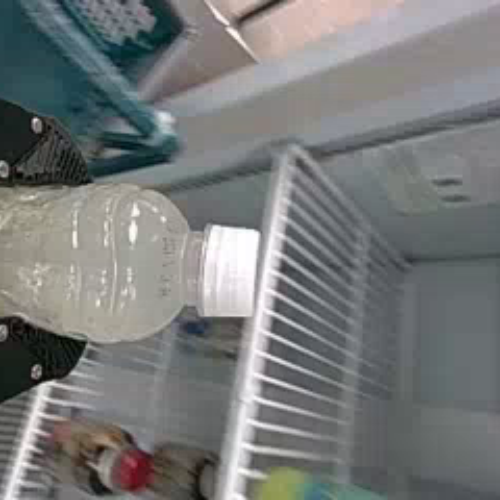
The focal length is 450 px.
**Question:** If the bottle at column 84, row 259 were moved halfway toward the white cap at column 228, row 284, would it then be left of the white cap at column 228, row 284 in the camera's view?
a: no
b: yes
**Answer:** b

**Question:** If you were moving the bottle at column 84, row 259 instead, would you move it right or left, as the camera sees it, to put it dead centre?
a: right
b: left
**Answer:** a

